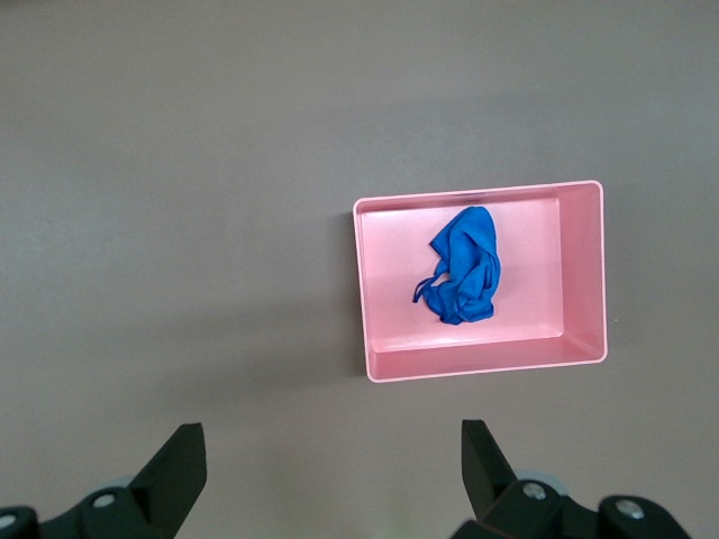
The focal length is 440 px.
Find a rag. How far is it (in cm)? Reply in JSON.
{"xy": [463, 264], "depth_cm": 61.9}
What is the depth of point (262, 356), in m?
0.666
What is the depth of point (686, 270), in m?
0.661
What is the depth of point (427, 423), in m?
0.682
